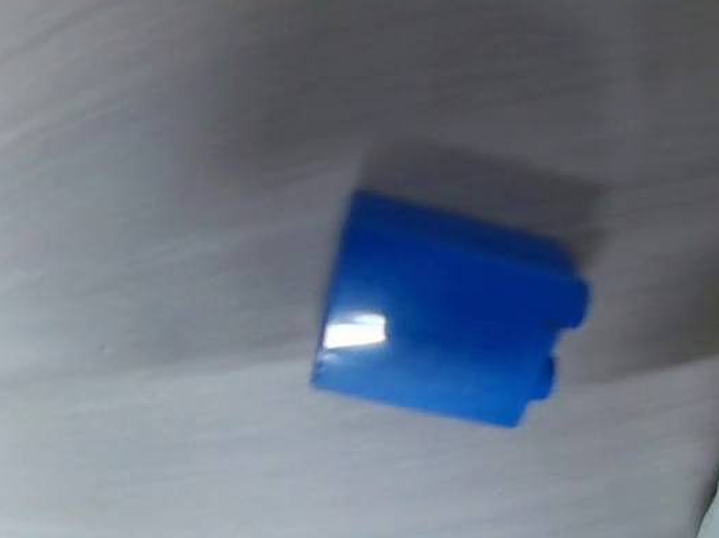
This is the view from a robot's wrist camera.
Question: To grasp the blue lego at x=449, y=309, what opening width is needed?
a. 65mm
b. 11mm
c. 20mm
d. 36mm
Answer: d.

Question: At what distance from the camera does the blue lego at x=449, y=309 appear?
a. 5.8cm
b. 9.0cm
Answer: b.

